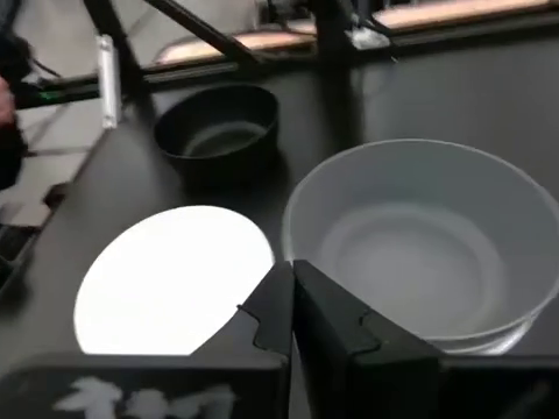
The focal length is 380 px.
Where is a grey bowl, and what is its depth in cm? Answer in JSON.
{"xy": [420, 220], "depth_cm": 30.4}
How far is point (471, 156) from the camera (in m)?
0.266
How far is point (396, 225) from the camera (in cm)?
30.9
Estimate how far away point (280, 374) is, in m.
0.035
